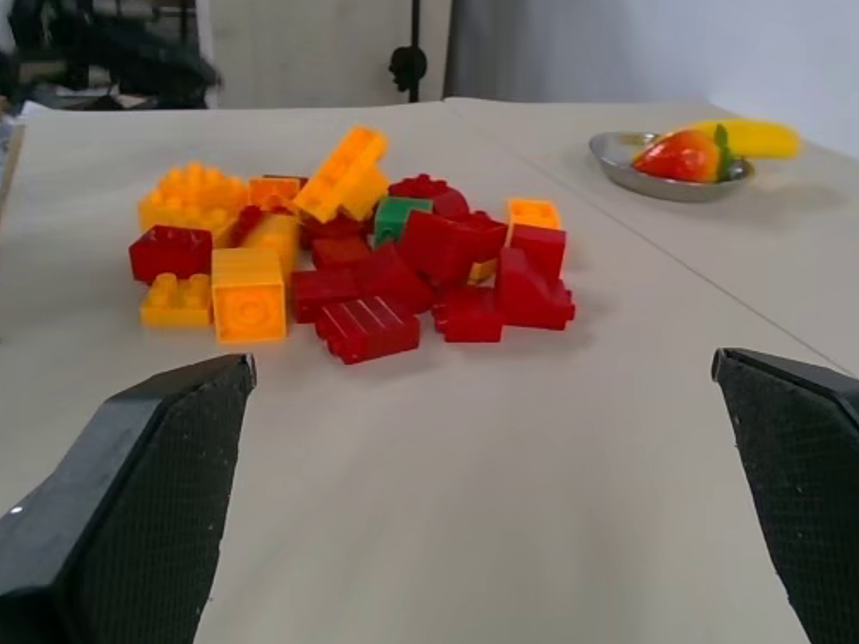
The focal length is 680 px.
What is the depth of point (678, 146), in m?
0.543
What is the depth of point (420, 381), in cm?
30.9
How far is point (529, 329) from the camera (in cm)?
35.7
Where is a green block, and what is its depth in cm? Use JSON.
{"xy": [392, 209], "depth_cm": 39.6}
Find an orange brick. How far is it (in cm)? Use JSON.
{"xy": [248, 281], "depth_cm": 30.8}
